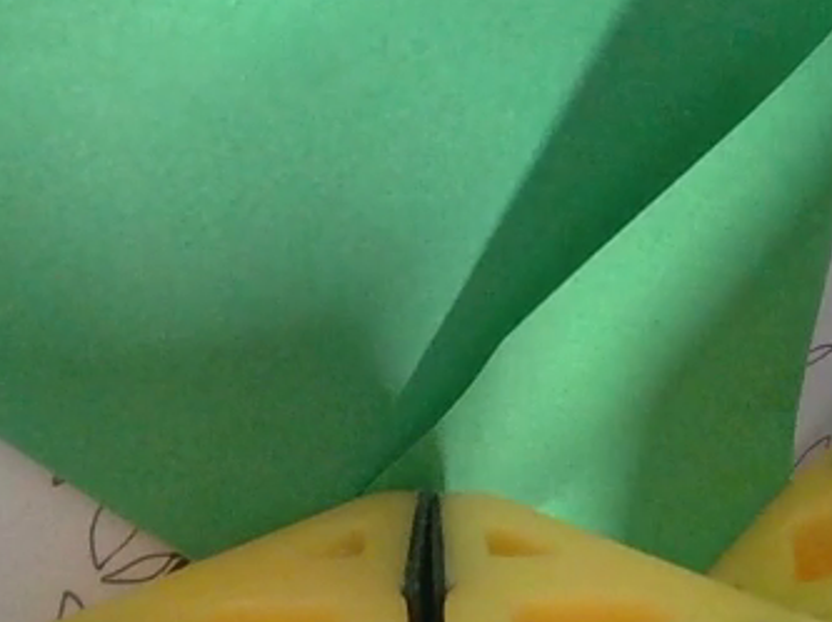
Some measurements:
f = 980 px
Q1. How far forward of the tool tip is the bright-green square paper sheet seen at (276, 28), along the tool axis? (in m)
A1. 0.008 m

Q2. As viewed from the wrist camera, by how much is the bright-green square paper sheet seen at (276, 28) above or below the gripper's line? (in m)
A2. 0.048 m up

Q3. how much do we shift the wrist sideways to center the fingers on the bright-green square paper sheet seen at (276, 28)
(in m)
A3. 0.012 m to the left

